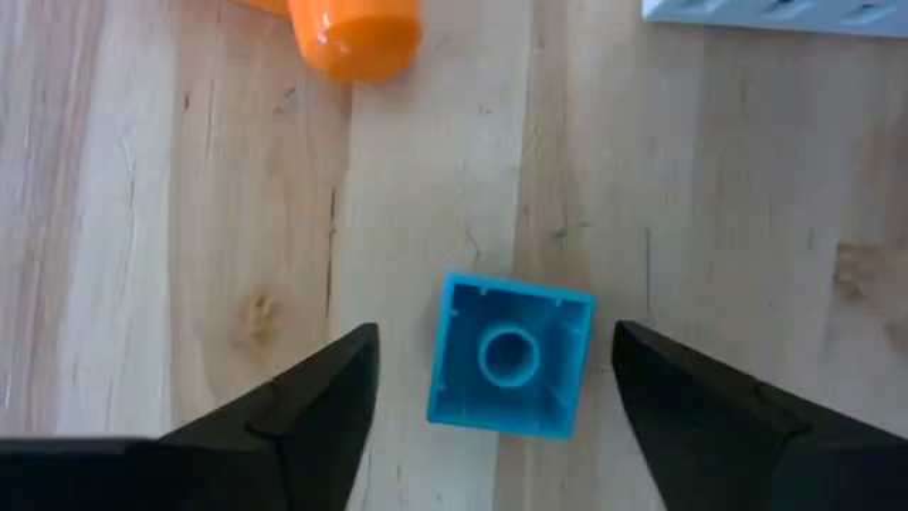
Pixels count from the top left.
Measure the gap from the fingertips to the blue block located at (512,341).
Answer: 5 millimeters
